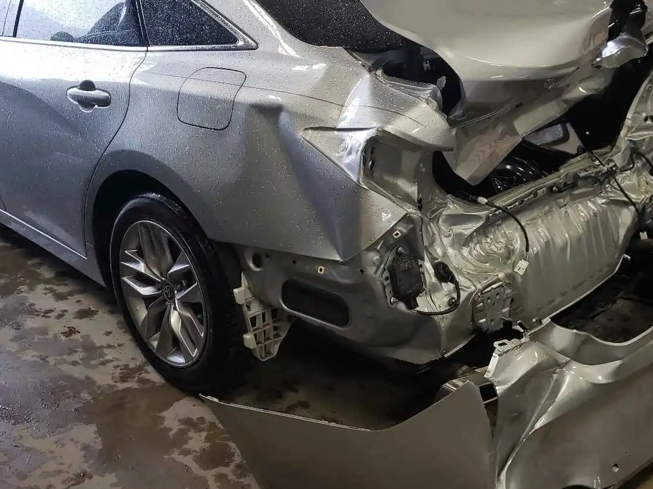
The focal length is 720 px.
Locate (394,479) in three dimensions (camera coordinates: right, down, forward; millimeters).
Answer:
(161, 554, 1724)

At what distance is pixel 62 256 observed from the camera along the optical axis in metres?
2.82

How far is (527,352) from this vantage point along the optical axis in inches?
67.4

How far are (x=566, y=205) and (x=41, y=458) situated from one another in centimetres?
178

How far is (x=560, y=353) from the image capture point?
1777mm

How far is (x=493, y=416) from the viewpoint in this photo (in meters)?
1.68

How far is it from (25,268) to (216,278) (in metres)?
1.70

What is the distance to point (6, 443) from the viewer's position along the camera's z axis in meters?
2.25

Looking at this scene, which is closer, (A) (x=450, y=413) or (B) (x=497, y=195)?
(A) (x=450, y=413)

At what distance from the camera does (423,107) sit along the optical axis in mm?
1663

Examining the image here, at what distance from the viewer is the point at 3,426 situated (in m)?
2.32

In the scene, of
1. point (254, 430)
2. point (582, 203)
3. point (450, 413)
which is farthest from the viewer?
point (582, 203)

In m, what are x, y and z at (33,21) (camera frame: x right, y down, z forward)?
(-1.12, -0.85, 2.67)

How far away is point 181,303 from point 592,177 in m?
1.40

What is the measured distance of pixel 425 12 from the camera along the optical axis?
1.75 m

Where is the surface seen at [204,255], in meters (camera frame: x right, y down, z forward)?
(-0.36, 0.03, 2.09)

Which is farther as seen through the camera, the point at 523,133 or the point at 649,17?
the point at 649,17

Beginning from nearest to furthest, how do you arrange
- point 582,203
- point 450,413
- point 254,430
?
point 450,413
point 254,430
point 582,203

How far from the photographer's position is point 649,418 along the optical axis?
6.26 ft

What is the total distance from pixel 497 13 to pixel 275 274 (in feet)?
2.95

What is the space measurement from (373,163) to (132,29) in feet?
3.49

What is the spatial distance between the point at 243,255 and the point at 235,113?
41cm

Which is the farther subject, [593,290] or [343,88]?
[593,290]
